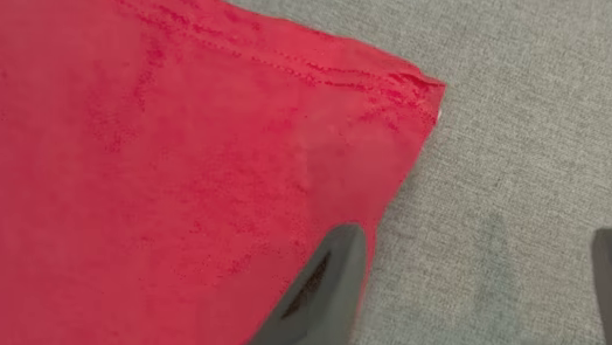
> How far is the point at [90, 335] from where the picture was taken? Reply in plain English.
The range from the camera to the point at [90, 335] is 20.7 centimeters.
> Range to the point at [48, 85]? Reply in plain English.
From where the picture was taken, the point at [48, 85] is about 22.0 centimeters away.
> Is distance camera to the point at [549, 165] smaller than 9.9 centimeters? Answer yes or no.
No.
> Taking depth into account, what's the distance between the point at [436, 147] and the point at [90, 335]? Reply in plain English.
The distance separating the point at [436, 147] and the point at [90, 335] is roughly 13.0 centimeters.
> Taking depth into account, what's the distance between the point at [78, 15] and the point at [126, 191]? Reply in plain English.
The vector from the point at [78, 15] to the point at [126, 191] has a length of 6.4 centimeters.
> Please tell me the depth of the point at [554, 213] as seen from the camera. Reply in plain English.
From the lens, the point at [554, 213] is about 19.6 centimeters away.
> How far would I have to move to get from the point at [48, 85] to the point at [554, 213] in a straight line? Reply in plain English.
From the point at [48, 85] to the point at [554, 213] it is 18.0 centimeters.
